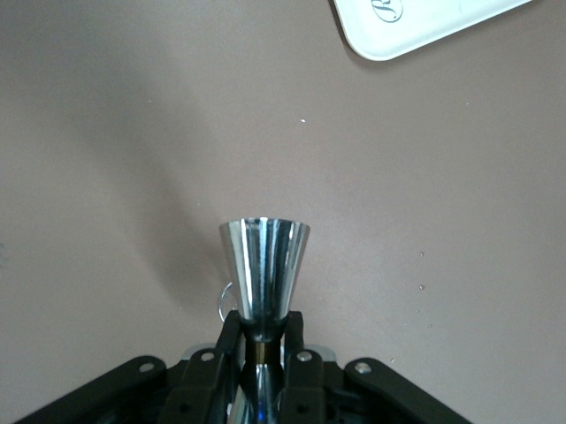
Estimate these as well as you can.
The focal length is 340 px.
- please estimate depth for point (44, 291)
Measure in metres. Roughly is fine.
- 0.32 m
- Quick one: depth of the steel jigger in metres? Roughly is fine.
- 0.14 m
